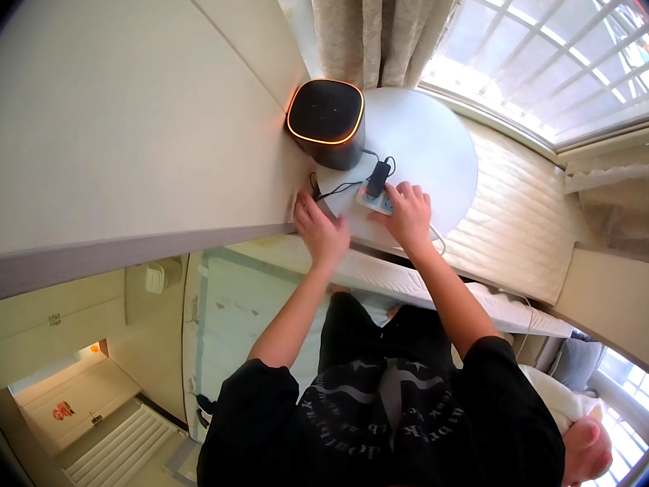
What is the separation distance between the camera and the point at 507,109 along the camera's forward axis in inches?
29.85

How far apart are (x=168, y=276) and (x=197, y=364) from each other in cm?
72.9

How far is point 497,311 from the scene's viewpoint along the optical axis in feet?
1.975

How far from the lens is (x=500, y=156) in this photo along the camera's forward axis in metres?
0.750

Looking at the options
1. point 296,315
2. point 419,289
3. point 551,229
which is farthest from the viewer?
point 551,229

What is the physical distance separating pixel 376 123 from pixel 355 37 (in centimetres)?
21.1

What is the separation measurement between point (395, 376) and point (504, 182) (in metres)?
0.830

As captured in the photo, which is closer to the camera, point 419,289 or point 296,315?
point 296,315

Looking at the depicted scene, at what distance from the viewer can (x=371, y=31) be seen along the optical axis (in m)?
0.341

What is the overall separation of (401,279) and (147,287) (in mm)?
1985

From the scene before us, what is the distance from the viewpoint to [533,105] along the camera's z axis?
67.3cm

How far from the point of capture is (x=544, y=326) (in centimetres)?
65.7

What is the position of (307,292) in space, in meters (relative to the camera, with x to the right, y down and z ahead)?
(-0.033, 0.092, 0.473)

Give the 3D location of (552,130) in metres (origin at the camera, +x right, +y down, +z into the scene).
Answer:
(1.008, -0.496, 0.692)

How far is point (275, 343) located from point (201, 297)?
1.260 metres

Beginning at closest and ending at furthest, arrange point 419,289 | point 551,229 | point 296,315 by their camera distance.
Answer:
point 296,315
point 419,289
point 551,229

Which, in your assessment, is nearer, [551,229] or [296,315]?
[296,315]

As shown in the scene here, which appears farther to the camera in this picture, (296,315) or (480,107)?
(480,107)

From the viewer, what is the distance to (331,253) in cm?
49.8

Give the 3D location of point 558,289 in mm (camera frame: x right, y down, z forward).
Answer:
(1036, 212, 756)

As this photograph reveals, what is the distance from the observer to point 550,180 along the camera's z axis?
2.336 ft

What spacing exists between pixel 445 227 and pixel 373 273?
0.202 meters

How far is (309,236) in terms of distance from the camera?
0.520 metres
